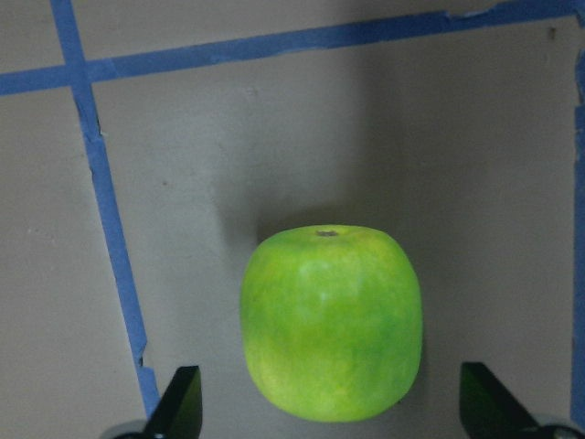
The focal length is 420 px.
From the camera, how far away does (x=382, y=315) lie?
0.155 metres

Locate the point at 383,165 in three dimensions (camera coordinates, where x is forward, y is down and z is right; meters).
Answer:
(0.206, -0.027, 0.043)

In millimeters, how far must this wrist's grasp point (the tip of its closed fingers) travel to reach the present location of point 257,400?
97

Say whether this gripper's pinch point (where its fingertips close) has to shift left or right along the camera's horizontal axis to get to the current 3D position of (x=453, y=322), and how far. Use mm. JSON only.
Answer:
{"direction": "right", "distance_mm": 73}

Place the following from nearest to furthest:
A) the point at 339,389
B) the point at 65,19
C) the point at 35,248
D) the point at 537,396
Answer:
1. the point at 339,389
2. the point at 65,19
3. the point at 35,248
4. the point at 537,396

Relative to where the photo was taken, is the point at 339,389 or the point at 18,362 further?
the point at 18,362

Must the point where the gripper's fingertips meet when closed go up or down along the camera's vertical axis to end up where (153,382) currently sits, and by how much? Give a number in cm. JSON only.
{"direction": "down", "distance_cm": 3.3}

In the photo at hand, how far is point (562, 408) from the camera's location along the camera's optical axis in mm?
241

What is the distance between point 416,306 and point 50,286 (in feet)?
0.608

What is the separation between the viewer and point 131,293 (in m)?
0.224

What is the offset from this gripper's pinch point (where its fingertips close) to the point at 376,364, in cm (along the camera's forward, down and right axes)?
(-0.6, -0.5, 1.7)

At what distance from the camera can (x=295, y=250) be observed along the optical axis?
0.550ft

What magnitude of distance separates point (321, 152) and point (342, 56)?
0.044m

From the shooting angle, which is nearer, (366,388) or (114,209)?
(366,388)

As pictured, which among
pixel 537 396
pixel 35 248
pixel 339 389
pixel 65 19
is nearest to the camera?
pixel 339 389

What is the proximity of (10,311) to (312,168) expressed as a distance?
0.179 m

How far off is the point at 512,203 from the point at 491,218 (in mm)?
12

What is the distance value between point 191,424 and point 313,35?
165mm

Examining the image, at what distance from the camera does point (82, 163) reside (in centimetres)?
20.7

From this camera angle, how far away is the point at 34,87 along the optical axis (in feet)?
0.650

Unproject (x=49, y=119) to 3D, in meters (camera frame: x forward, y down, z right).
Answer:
(0.202, -0.049, -0.117)

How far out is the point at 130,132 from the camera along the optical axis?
20.3cm

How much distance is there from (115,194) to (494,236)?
192mm

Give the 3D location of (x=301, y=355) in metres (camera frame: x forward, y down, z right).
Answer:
(0.155, 0.049, 0.002)

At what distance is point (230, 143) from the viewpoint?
0.670ft

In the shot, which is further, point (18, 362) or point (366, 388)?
point (18, 362)

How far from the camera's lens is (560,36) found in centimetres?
19.2
